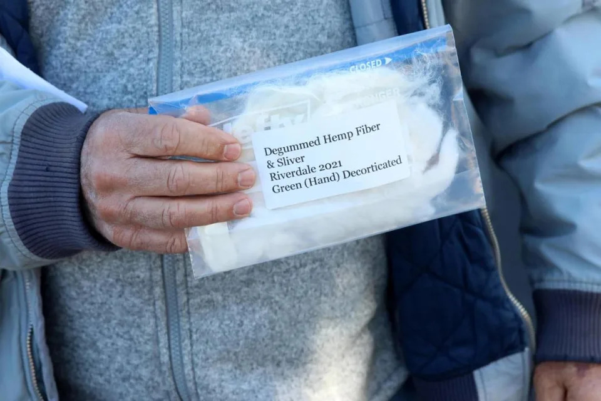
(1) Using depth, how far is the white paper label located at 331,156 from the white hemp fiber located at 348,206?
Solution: 1.4 in
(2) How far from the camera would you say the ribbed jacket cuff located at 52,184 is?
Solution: 20.6 in
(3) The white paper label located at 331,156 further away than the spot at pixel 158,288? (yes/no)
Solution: No
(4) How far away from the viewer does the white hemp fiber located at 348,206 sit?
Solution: 18.9 in
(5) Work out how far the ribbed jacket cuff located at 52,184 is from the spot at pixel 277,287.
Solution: 7.5 in
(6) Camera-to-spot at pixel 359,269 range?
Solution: 23.9 in
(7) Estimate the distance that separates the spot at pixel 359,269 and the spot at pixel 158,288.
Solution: 6.5 in
